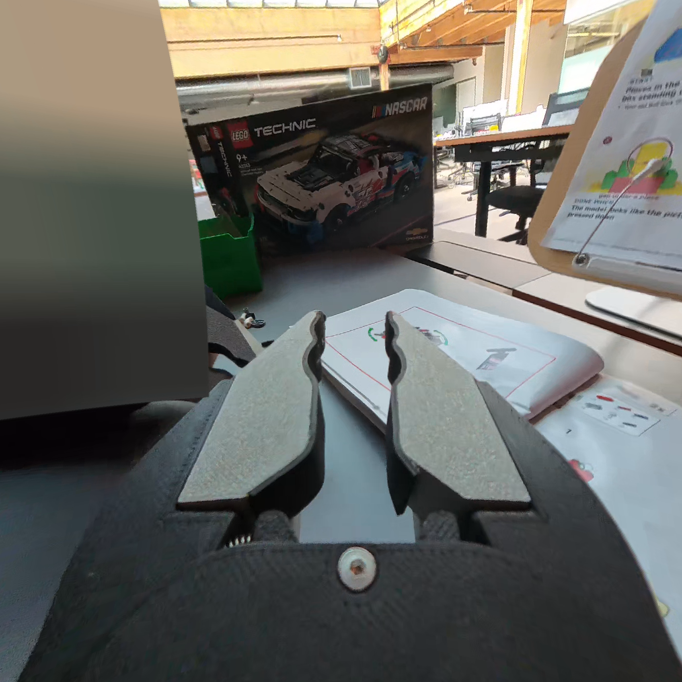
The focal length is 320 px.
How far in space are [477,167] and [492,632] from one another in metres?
5.720

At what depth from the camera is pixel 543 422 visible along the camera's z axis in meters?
0.228

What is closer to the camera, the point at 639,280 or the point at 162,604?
the point at 162,604

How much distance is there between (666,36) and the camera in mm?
268

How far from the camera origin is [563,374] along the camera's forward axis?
9.66 inches

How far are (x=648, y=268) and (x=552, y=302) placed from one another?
0.136 meters

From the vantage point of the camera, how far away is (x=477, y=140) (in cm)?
181.8

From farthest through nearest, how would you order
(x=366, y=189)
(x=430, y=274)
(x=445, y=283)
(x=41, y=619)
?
(x=366, y=189), (x=430, y=274), (x=445, y=283), (x=41, y=619)

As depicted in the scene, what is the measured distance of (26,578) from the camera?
0.654 feet

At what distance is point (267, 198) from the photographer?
2.219 feet

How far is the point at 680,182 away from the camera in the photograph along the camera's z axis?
0.251 meters

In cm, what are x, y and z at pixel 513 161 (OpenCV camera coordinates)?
(122.0, -125.8, 223.2)

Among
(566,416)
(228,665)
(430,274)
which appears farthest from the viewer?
(430,274)

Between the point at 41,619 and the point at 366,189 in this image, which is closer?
the point at 41,619

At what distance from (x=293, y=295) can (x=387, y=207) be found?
0.288m

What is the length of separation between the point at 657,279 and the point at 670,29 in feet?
0.723

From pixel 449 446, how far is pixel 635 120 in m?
0.386

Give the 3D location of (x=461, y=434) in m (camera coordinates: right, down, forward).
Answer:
(0.029, 0.022, 0.076)

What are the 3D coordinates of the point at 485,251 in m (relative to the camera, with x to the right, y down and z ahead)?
(0.265, -0.162, 0.576)

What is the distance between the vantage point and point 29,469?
27.9 cm

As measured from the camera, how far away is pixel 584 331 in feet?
1.058

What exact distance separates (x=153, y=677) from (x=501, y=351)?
11.99 inches

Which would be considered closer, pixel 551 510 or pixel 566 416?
pixel 551 510
